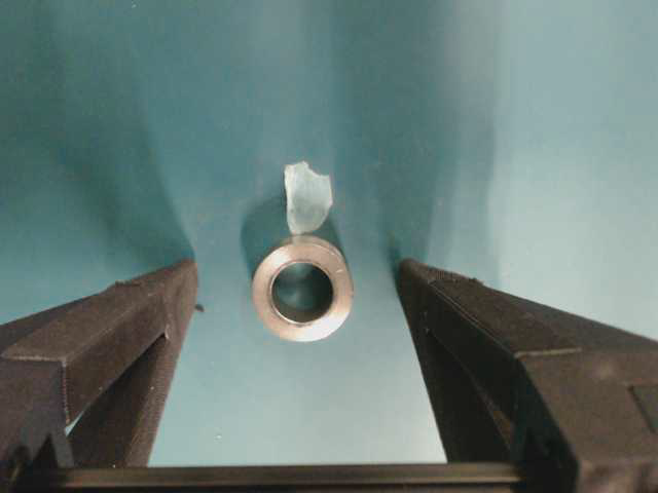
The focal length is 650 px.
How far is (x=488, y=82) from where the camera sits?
0.161 m

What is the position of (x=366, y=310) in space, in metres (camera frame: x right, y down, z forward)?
(0.013, 0.018, 0.173)

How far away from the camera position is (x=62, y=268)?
0.557 feet

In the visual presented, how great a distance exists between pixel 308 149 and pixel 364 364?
5.9 centimetres

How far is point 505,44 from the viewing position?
0.523ft

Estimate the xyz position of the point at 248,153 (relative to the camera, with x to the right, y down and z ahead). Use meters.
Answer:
(-0.017, -0.022, 0.164)

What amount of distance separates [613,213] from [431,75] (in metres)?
0.059

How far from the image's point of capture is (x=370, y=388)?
177 millimetres

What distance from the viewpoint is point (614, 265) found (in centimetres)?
17.1

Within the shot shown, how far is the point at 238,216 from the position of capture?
167mm

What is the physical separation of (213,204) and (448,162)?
61mm

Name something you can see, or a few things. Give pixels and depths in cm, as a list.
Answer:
- washer (303,289): 17.2 cm

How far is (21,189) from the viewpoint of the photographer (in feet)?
0.543

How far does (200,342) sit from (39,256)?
47mm

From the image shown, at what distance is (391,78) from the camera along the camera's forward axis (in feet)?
0.527
